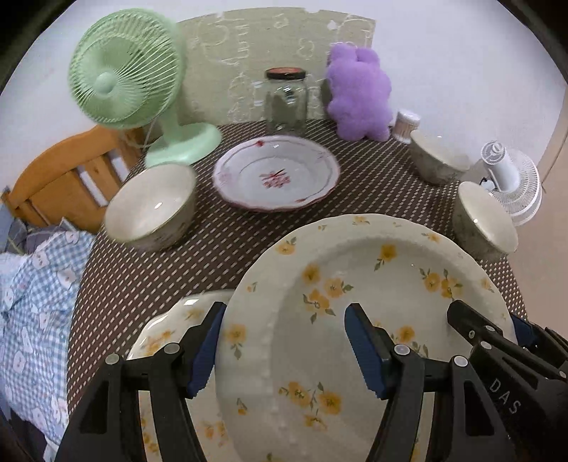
pixel x=189, y=220 camera range ... 22.0 cm
pixel x=233, y=122 distance from pixel x=220, y=64 ... 14.9 cm
pixel x=233, y=122 depth from viewpoint ... 44.1 cm
closer to viewer pixel x=272, y=393 vs pixel x=132, y=352 ... pixel x=272, y=393
estimated depth of pixel x=383, y=191 ... 30.1 cm
camera depth of pixel x=220, y=64 ... 31.7 cm
range pixel x=132, y=352 to pixel x=272, y=393 ... 15.0 cm
